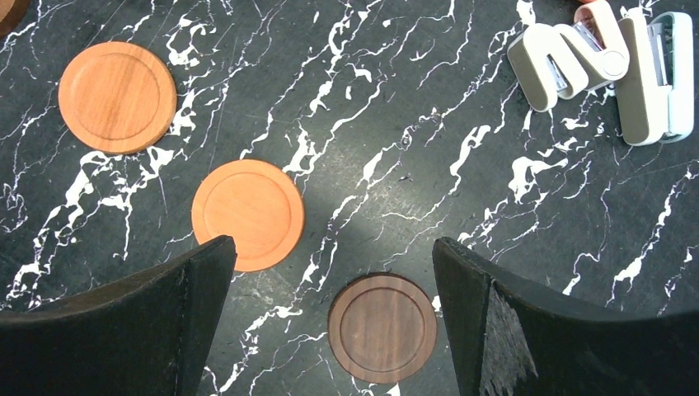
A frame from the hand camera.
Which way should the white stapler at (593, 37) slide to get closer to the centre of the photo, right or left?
left
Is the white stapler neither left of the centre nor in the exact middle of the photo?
yes
